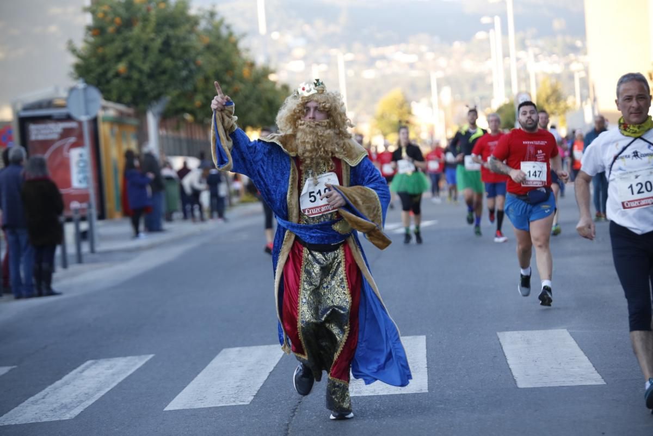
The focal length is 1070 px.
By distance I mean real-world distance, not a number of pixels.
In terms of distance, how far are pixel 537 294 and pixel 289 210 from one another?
16.9 ft

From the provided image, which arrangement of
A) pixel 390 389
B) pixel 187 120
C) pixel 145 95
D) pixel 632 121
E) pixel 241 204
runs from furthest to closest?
pixel 187 120 → pixel 241 204 → pixel 145 95 → pixel 390 389 → pixel 632 121

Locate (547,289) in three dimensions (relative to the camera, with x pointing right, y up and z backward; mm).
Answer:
(2074, -671, -10000)

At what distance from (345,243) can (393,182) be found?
1088 centimetres

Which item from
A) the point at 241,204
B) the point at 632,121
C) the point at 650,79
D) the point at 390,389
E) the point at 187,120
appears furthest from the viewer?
the point at 187,120

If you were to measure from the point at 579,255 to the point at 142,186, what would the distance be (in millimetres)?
11828

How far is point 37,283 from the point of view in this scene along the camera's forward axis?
14.8 m

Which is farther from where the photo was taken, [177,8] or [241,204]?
[241,204]

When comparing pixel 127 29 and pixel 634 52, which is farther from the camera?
pixel 634 52

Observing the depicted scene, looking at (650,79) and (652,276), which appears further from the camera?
(650,79)

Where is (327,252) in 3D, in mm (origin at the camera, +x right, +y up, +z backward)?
(5, -208, -6426)

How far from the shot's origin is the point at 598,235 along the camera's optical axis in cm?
1686

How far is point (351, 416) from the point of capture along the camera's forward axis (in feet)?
20.7

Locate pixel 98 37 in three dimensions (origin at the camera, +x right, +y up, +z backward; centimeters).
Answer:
(-759, 600, -3547)

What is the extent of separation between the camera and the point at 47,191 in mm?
14297

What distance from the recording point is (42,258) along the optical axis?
14555mm

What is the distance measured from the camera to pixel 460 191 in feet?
61.4

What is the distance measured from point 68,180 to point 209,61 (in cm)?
1248

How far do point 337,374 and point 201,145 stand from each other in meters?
59.5

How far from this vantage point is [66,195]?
26.2m

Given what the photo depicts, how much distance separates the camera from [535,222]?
33.5 ft

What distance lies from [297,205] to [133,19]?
30.5m

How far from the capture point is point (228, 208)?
3794 centimetres
